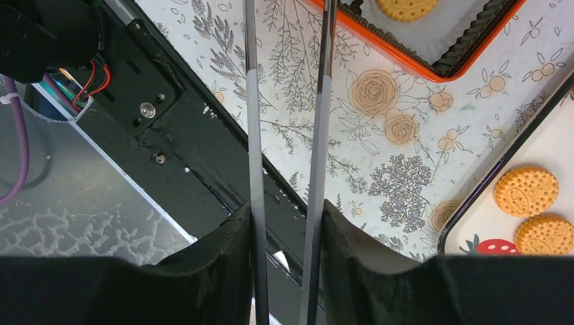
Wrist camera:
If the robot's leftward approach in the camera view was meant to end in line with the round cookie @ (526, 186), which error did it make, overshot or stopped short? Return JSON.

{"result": "overshot"}

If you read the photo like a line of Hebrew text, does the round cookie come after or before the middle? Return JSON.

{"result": "before"}

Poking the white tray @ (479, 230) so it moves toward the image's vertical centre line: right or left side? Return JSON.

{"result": "right"}

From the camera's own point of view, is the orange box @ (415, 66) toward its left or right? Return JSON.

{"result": "right"}

